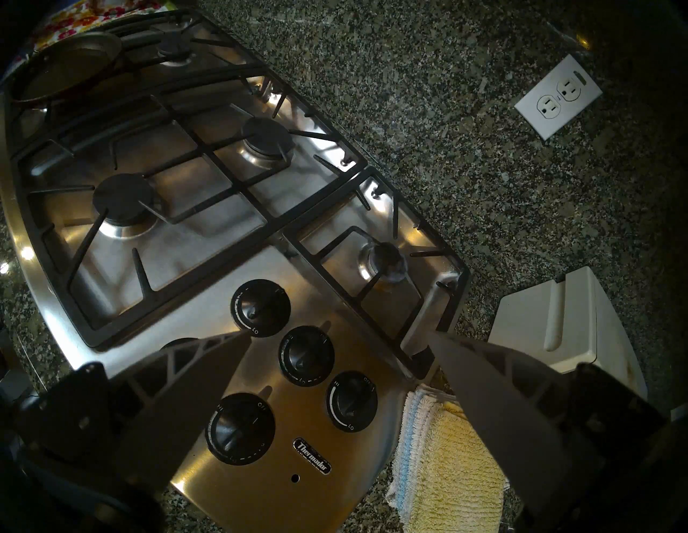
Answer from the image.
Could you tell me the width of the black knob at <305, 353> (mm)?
Around 67 millimetres, I'd say.
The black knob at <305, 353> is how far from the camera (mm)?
That's 287 millimetres.
